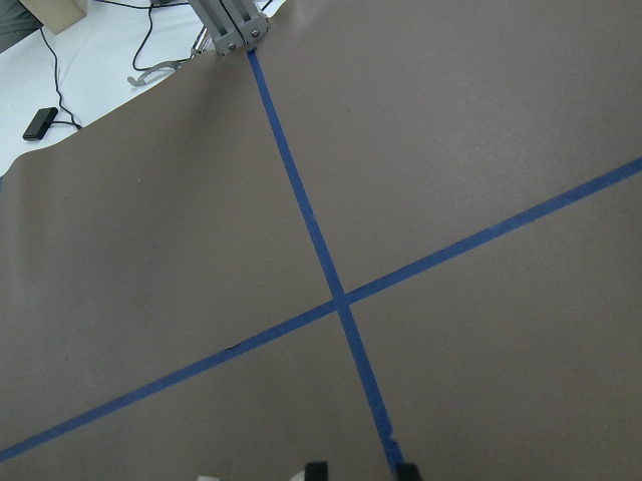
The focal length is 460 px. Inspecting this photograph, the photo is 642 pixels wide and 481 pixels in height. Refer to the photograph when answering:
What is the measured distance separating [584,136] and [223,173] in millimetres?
325

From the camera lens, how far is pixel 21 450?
40.7cm

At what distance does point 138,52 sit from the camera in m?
0.857

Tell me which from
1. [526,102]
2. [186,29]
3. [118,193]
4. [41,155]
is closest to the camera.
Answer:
[526,102]

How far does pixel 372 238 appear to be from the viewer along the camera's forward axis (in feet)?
1.226

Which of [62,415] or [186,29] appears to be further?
[186,29]

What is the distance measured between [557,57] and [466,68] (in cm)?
7.4

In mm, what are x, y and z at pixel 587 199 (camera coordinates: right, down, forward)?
(186, -27, 324)

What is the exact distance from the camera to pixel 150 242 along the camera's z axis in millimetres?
469

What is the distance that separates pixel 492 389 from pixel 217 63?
1.581 ft

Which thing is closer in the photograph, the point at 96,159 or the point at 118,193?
the point at 118,193

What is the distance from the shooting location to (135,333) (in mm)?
420

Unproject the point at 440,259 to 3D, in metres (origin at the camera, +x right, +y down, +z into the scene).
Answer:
(0.089, 0.015, 0.344)

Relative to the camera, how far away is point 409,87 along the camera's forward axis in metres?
0.436

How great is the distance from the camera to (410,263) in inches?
13.84

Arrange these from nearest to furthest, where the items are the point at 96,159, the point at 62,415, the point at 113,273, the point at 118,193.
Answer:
the point at 62,415 < the point at 113,273 < the point at 118,193 < the point at 96,159

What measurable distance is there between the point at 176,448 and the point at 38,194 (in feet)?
1.322

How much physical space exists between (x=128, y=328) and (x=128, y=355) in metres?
0.027

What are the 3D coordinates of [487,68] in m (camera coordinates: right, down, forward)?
(0.148, -0.152, 0.412)

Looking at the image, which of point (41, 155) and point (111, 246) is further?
point (41, 155)

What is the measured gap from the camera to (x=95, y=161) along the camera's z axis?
0.573 meters

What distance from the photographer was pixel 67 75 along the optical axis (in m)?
0.922

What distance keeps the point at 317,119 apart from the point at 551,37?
220mm
